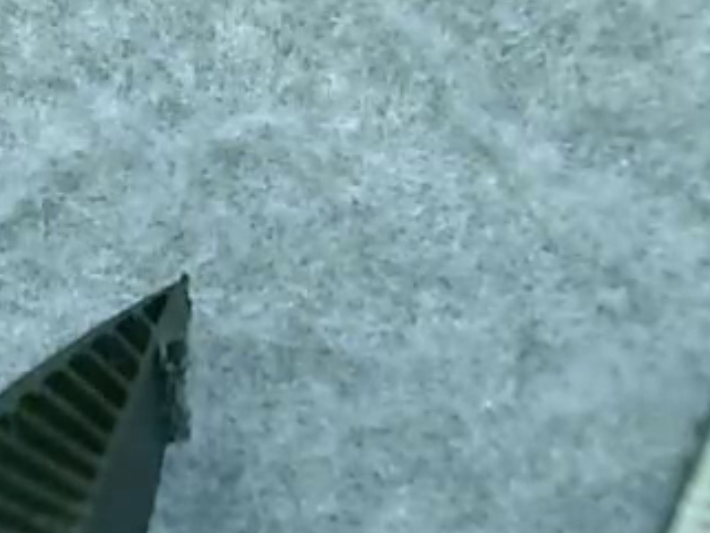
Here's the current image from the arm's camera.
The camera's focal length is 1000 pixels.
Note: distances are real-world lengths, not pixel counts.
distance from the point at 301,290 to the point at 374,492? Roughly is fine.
28 mm.
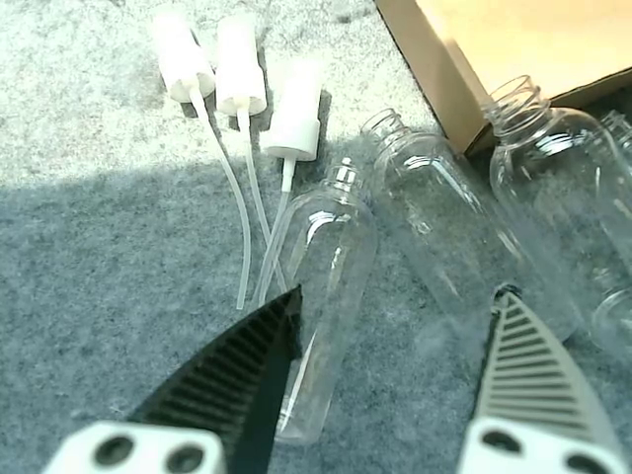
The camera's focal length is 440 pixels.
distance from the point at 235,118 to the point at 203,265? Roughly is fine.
73 mm.
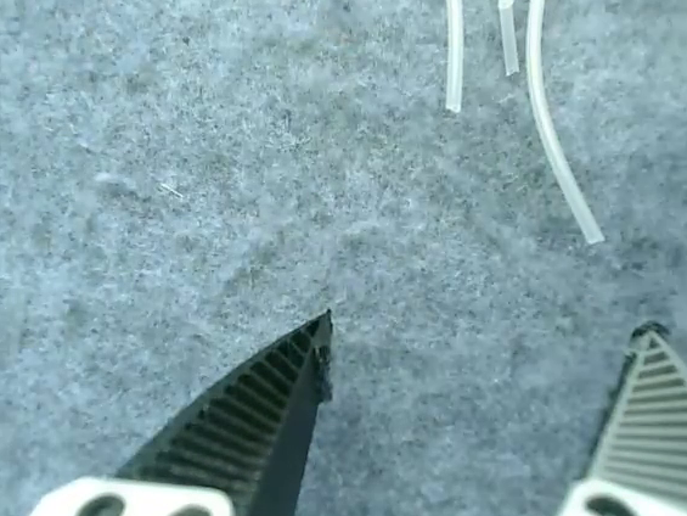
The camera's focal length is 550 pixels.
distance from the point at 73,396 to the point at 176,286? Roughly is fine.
38 mm.
